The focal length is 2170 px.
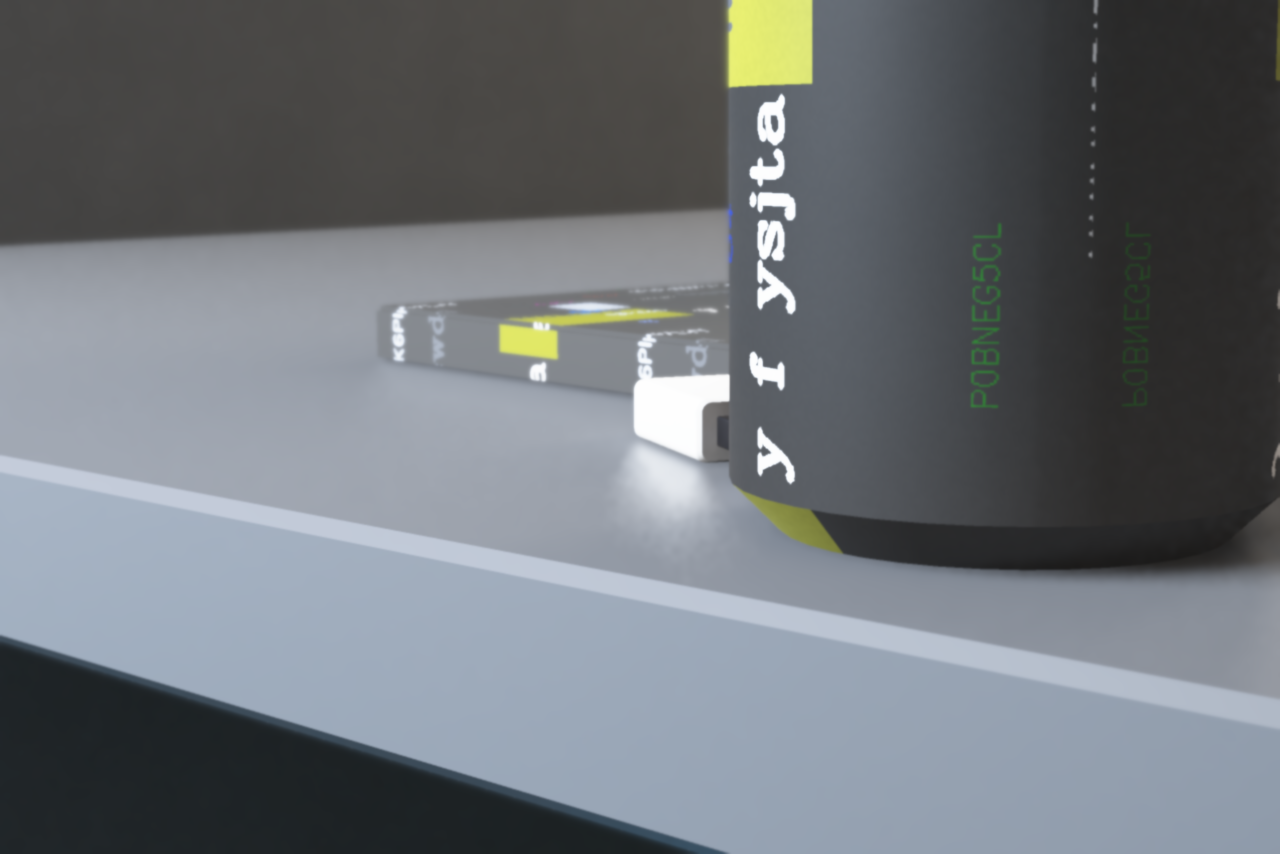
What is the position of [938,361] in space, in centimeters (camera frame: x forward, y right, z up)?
(23.3, 3.2, 0.7)

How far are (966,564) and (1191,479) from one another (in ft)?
0.09

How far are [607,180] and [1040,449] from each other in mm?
948

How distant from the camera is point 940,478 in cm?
23.4

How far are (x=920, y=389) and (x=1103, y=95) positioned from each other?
0.119 feet

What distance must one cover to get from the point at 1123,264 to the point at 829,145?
0.112ft

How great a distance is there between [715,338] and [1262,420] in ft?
0.50

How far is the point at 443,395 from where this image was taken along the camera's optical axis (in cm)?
39.9

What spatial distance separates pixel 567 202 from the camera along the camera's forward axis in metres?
1.15

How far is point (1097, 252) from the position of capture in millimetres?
229

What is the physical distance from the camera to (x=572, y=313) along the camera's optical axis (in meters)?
0.44

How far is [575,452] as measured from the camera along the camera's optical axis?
328 millimetres

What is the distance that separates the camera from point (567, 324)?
16.28 inches

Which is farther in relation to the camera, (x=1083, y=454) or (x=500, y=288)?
(x=500, y=288)

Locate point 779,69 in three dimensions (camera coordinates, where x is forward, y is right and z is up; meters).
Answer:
(0.242, 0.016, 0.040)

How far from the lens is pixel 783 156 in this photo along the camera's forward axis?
24.3 centimetres

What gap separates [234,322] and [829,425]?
0.33 metres

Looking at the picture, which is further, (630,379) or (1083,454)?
(630,379)

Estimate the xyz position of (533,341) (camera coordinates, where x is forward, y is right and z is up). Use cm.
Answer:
(41.7, -2.1, 1.6)

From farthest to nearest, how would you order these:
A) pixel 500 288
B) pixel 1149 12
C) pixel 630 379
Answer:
pixel 500 288 > pixel 630 379 > pixel 1149 12

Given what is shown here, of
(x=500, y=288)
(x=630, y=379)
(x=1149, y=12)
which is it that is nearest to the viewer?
(x=1149, y=12)

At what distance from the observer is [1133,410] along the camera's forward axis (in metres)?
0.23

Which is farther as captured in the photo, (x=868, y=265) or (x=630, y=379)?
(x=630, y=379)
